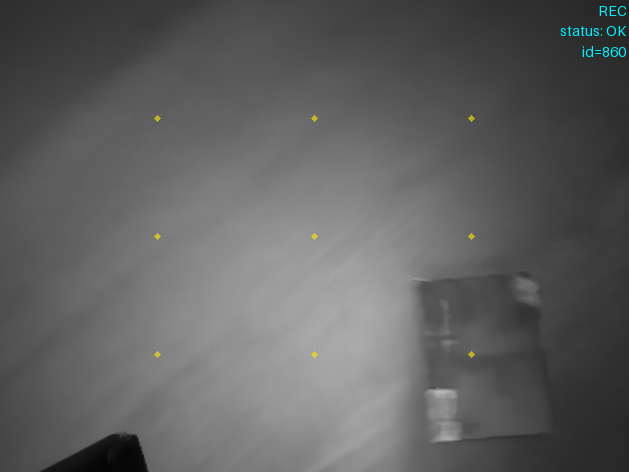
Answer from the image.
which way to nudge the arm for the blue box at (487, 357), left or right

Hmm, right.

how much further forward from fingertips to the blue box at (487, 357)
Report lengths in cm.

Roughly 22.7 cm.

